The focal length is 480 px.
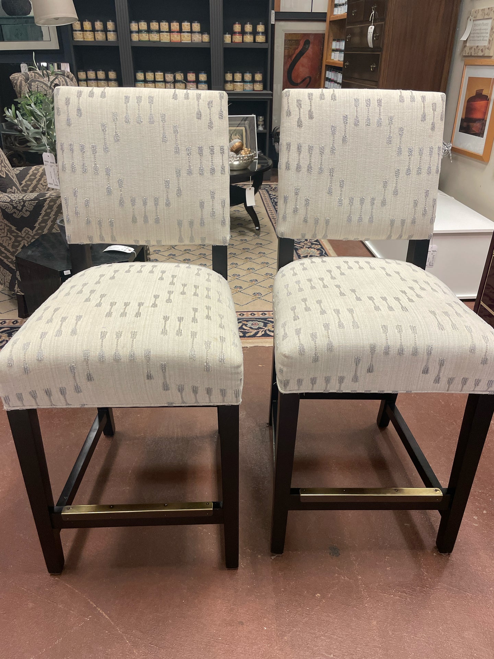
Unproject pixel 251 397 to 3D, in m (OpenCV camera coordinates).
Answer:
(0.02, 0.23, 1.65)

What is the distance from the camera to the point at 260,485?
1291 mm

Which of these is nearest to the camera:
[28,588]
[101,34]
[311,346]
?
[311,346]

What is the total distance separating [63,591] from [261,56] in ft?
15.4

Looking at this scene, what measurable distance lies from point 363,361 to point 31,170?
2.33 metres

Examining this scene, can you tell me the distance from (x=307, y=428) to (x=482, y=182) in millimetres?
1763

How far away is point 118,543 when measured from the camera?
113cm

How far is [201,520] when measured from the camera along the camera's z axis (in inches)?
39.6

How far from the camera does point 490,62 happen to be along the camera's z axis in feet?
7.57

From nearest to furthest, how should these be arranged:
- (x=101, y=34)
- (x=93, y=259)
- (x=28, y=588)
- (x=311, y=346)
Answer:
(x=311, y=346) < (x=28, y=588) < (x=93, y=259) < (x=101, y=34)

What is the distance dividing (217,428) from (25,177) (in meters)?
1.84

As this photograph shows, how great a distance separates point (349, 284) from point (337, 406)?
2.25 ft

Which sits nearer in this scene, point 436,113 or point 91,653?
point 91,653

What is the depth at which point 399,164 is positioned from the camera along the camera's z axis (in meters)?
1.14

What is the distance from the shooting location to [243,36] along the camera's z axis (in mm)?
4242

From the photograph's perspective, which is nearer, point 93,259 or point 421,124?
point 421,124

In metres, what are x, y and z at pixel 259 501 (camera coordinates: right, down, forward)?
(0.03, 0.45, 1.24)

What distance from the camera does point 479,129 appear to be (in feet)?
7.98

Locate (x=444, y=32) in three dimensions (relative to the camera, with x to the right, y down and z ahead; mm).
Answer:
(1083, -1629, 2631)

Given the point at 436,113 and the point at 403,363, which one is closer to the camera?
the point at 403,363

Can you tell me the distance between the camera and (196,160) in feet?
3.66

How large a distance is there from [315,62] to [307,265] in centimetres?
429

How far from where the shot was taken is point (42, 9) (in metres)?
2.70
